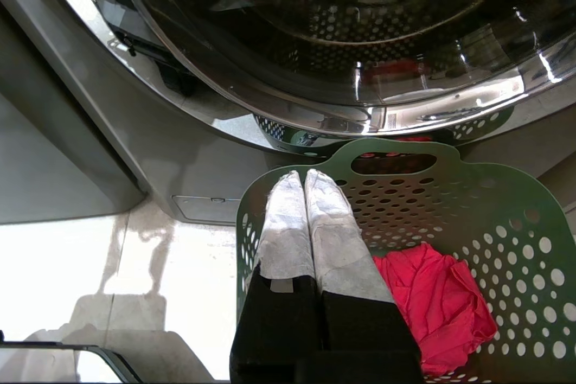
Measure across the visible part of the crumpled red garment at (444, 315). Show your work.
Actual span ~ 19.3 cm
Opposite edges: (414, 247), (466, 363)
Span in pixels = sqrt((466 - 414)**2 + (363 - 247)**2) = 127 px
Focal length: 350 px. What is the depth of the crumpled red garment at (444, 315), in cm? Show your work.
Depth = focal length * actual span / span in pixels = 350 * 19.3 / 127 = 53.2 cm
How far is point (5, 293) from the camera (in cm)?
68.4
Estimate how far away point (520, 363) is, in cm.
42.0
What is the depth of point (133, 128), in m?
0.46
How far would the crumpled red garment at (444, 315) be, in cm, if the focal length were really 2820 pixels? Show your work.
Depth = focal length * actual span / span in pixels = 2820 * 19.3 / 127 = 428.6 cm
